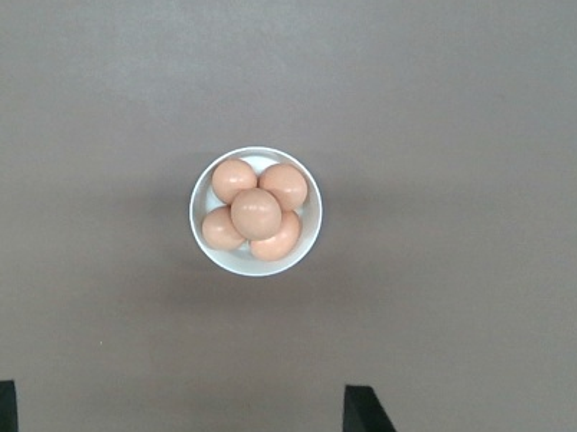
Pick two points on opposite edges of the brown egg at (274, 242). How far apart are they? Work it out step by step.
Real size ≈ 5.1 cm
Edge pixels: (258, 258), (299, 220)
Size in pixels = √((299 - 258)² + (258 - 220)²) = 56 px
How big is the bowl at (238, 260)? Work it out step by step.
Real size ≈ 12.1 cm
Edge pixels: (190, 211), (322, 211)
Size in pixels = 322 - 190 = 132 px
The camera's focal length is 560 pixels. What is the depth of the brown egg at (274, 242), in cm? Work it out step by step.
Depth = focal length · real size / size in pixels = 560 · 5.1 / 56 = 51.0 cm
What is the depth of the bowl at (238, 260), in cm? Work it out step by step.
Depth = focal length · real size / size in pixels = 560 · 12.1 / 132 = 51.3 cm
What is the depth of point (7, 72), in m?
0.531
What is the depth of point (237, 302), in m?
0.568
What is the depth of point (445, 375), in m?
0.579
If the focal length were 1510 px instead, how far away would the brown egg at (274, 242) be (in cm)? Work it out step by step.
Depth = focal length · real size / size in pixels = 1510 · 5.1 / 56 = 137.5 cm
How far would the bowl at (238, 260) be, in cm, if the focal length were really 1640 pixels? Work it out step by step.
Depth = focal length · real size / size in pixels = 1640 · 12.1 / 132 = 150.3 cm
